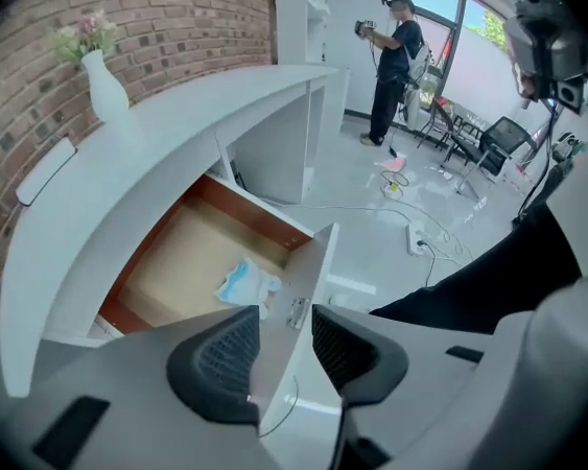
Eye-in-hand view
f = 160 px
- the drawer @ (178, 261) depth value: 11.1 inches
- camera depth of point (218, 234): 13.1 inches
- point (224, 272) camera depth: 12.4 inches
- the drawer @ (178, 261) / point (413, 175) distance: 78.9 inches
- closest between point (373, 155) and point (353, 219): point (353, 219)
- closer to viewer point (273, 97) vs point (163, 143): point (163, 143)
